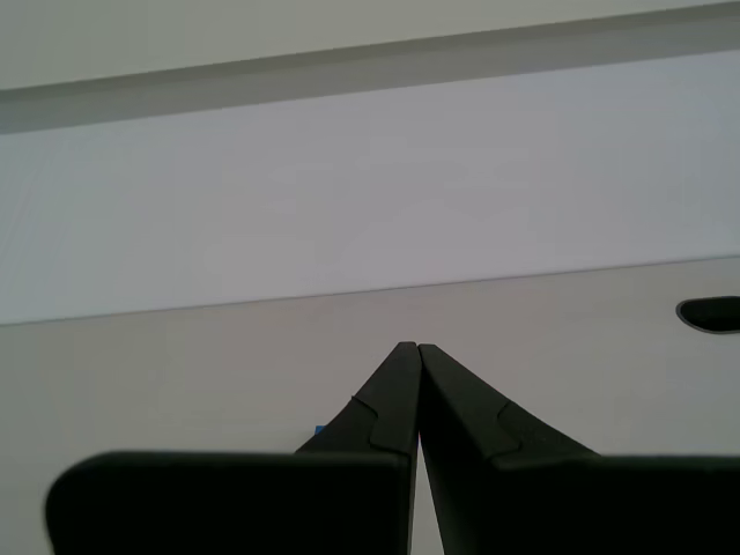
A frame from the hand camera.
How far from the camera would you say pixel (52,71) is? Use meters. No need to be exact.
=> 0.37 m
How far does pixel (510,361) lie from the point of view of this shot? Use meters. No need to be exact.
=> 0.46 m
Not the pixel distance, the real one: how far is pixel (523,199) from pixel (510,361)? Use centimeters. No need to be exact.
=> 17 cm
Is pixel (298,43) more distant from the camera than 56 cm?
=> no
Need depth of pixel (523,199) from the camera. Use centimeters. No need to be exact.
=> 49 cm
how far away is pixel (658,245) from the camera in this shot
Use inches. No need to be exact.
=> 21 in
